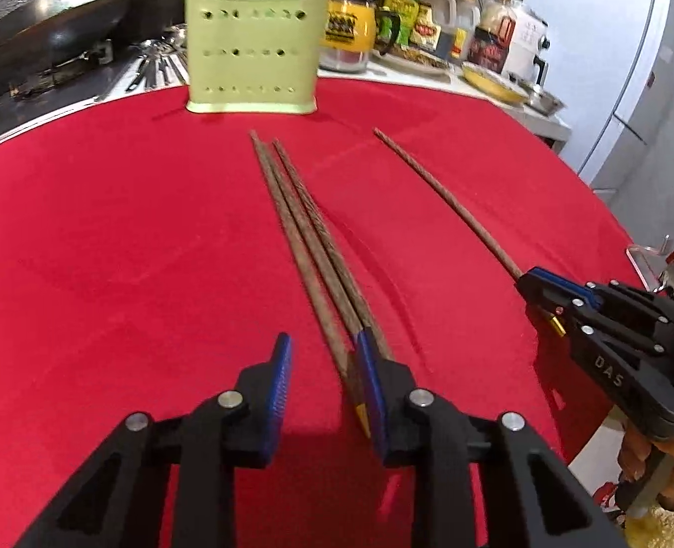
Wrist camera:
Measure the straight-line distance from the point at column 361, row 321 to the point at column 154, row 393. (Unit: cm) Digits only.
10.6
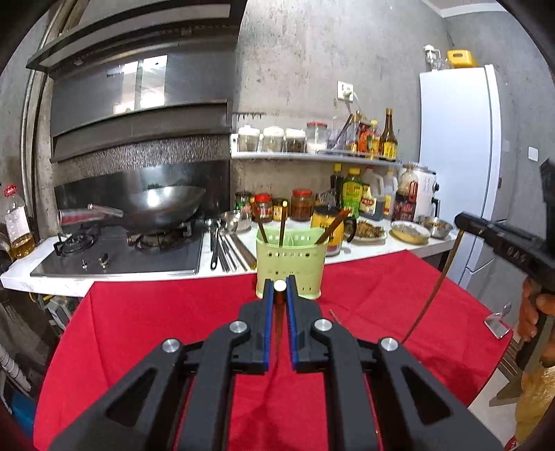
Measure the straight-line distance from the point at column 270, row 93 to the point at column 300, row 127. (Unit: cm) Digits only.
20.3
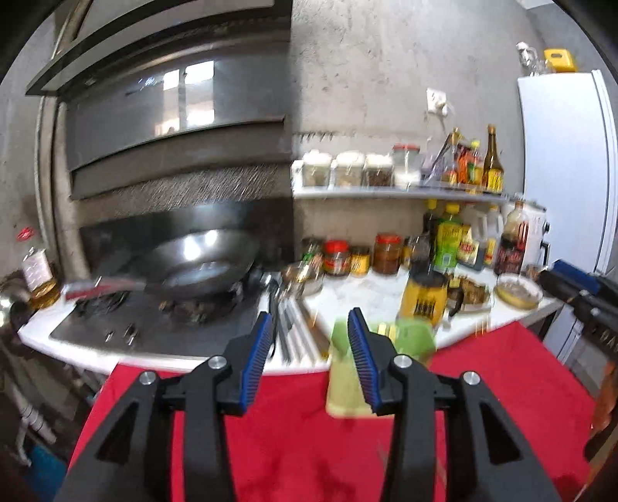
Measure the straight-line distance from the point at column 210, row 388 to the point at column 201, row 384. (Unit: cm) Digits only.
0.4
